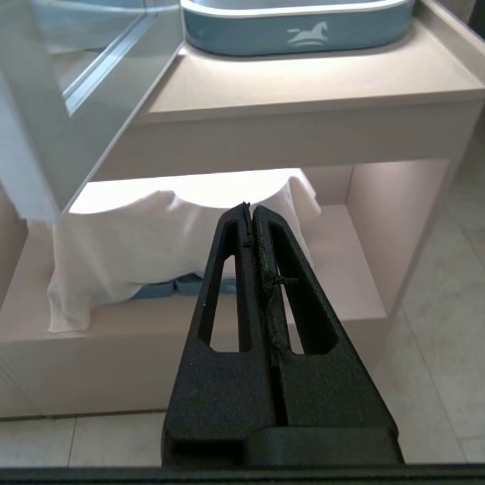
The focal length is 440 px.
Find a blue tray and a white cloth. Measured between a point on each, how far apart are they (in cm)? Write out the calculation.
Blue tray: at (236, 27), depth ≈ 58.1 cm
White cloth: at (134, 233), depth ≈ 81.1 cm
Difference in the image plane ≈ 32.2 cm
Depth difference = 81.1 - 58.1 = 23.0 cm
Straight-line distance = sqrt(difference in the image plane^2 + depth difference^2) = sqrt(32.2^2 + 23.0^2) = 39.6 cm
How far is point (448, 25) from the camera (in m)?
0.579
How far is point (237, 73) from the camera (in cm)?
57.5
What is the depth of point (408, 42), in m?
0.608
